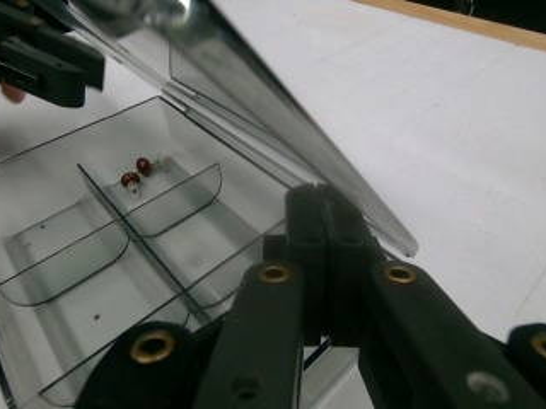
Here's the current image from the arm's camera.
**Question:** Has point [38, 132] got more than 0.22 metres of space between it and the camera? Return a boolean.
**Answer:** true

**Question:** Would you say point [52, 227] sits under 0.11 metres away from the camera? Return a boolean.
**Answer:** false

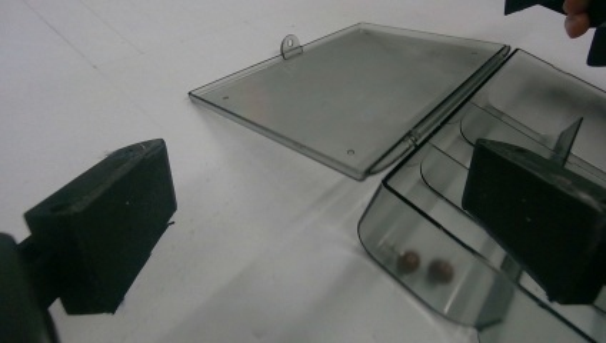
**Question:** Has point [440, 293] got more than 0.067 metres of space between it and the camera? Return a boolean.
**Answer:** true

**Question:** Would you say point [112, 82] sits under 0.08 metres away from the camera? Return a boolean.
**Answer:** false

